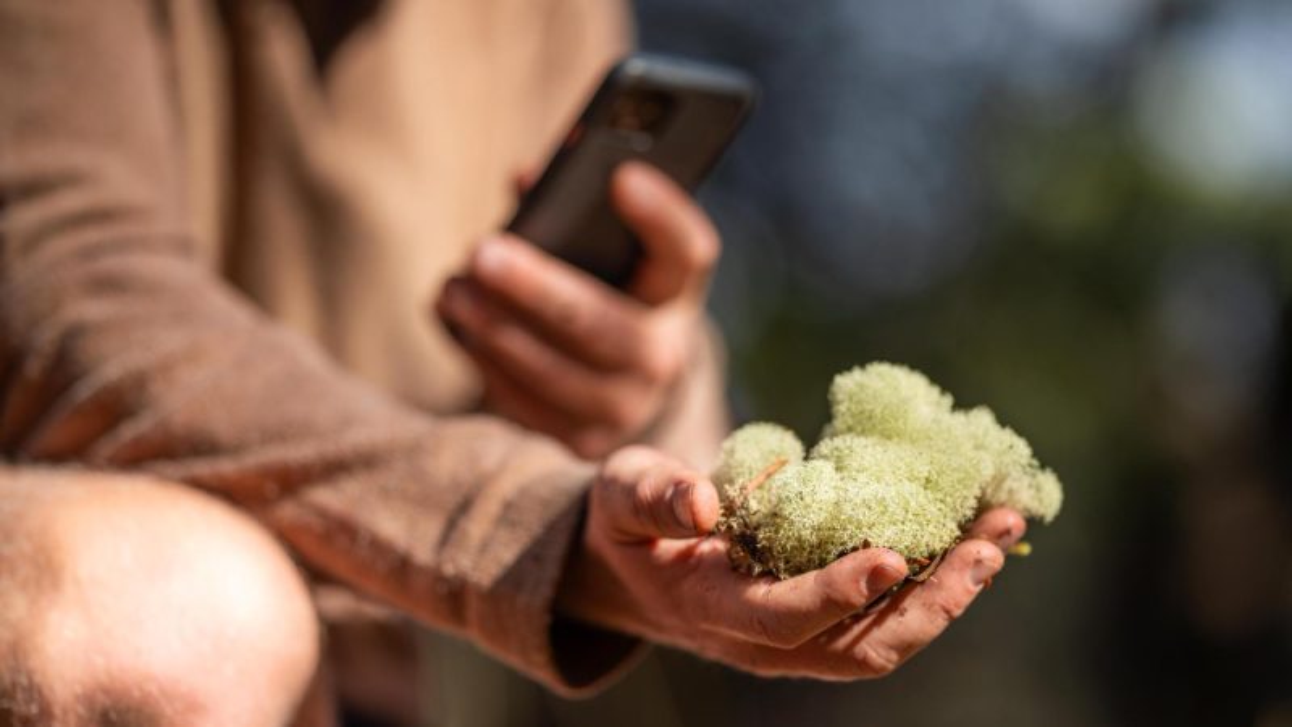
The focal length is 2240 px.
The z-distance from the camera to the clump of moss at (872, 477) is 28 inches.
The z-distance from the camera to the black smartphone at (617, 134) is 39 inches.
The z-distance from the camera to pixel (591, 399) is 41 inches.
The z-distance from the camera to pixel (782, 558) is 27 inches.
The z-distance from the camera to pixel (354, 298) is 46 inches.
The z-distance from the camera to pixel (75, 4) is 39 inches.
